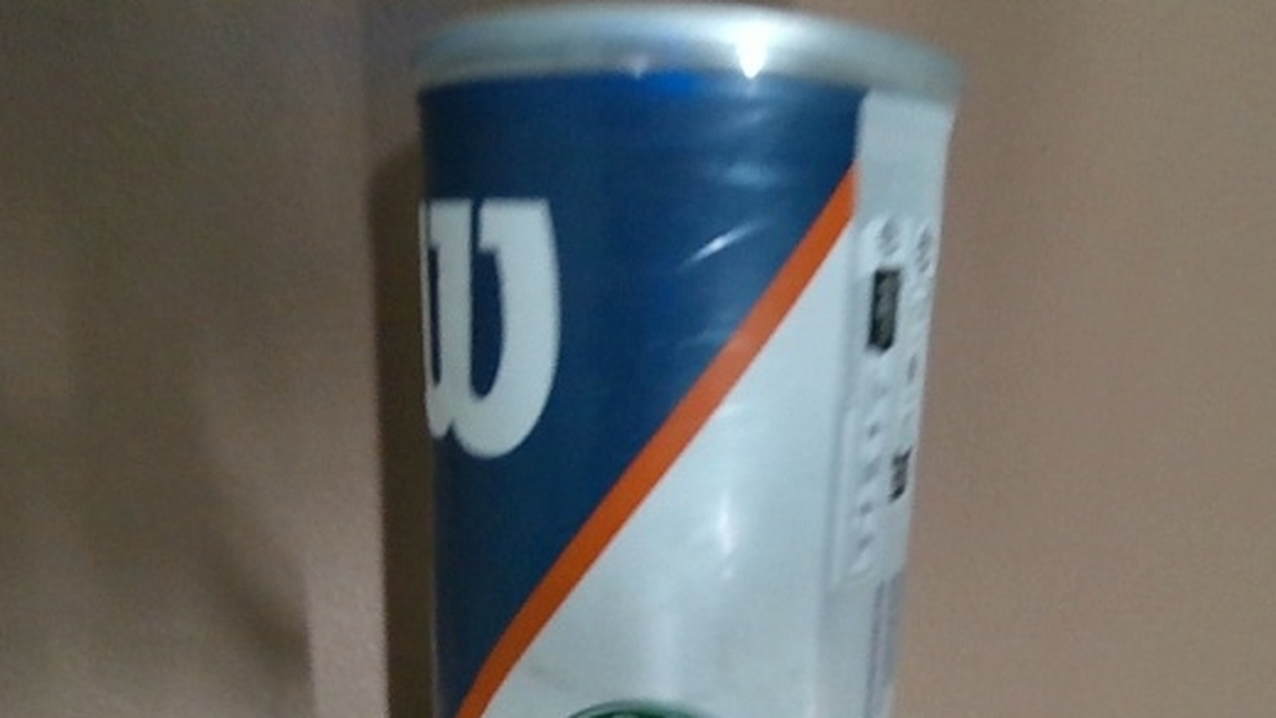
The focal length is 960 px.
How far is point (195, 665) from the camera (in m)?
0.166
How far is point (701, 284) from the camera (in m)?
0.118
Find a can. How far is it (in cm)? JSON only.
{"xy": [667, 524], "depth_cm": 12.4}
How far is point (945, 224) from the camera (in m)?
0.195
